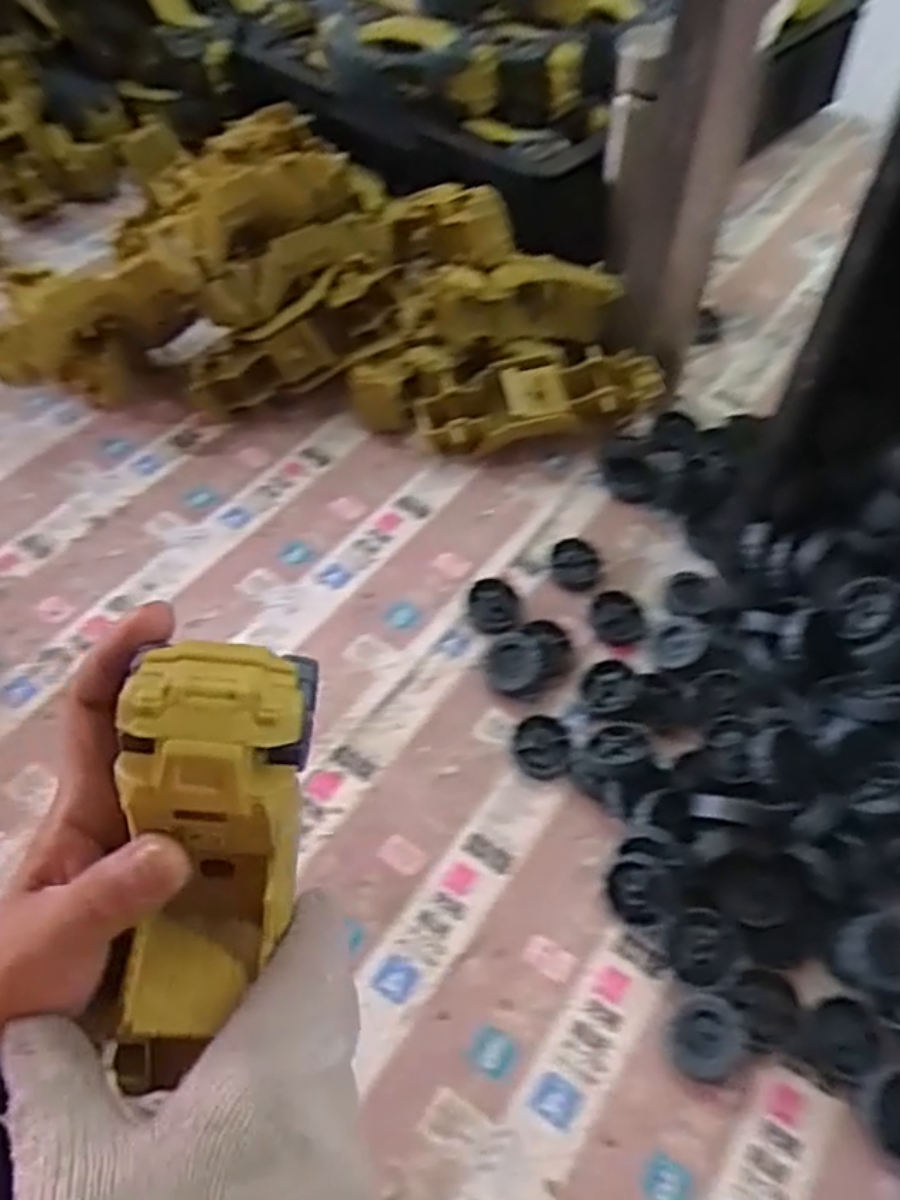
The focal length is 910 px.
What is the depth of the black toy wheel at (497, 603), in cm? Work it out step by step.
Endpoints: (494, 577), (494, 635)
Physical size ≈ 3.8 cm
Size in pixels = 635 - 577 = 58 px
Depth = focal length × physical size / size in pixels = 910 × 3.8 / 58 = 59.6 cm
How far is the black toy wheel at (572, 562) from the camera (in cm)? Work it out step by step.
Endpoints: (576, 537), (576, 593)
Physical size ≈ 3.8 cm
Size in pixels = 593 - 537 = 56 px
Depth = focal length × physical size / size in pixels = 910 × 3.8 / 56 = 61.8 cm
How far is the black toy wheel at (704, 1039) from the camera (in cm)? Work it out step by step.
Endpoints: (709, 993), (709, 1084)
Physical size ≈ 4.4 cm
Size in pixels = 1084 - 993 = 91 px
Depth = focal length × physical size / size in pixels = 910 × 4.4 / 91 = 44.0 cm
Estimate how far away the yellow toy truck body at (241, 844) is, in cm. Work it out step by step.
Endpoints: (218, 644), (173, 1087)
Physical size ≈ 14.9 cm
Size in pixels = √((218 - 173)² + (1087 - 644)²) = 445 px
Depth = focal length × physical size / size in pixels = 910 × 14.9 / 445 = 30.5 cm
